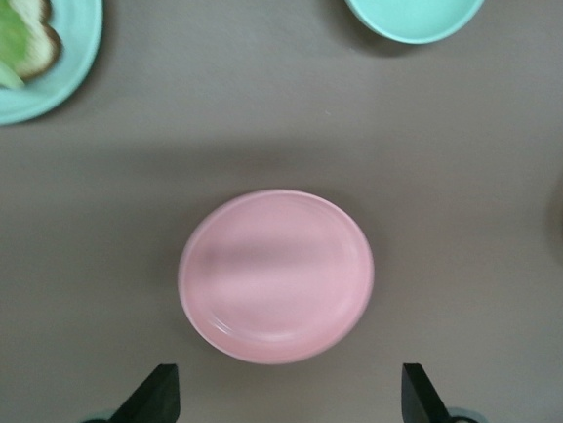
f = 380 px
| TCP aim correction toward the blue plate at (413, 17) (inches; use signs: + is right and up) | [+4, +9] |
| end effector to the blue plate at (413, 17) axial (inches) | 7 |
